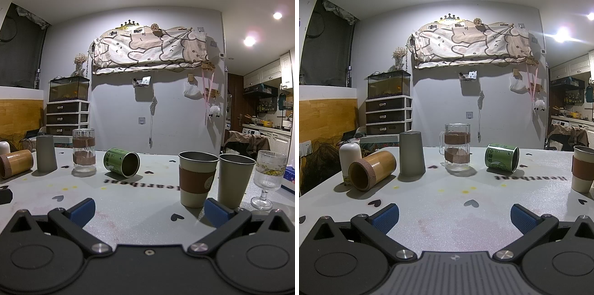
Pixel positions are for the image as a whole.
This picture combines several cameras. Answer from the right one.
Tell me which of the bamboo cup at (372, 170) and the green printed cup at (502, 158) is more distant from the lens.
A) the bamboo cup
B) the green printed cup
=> B
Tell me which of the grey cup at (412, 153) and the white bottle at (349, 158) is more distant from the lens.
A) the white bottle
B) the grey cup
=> B
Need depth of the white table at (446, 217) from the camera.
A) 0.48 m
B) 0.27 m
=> B
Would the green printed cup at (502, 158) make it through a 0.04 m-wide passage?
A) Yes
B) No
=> B
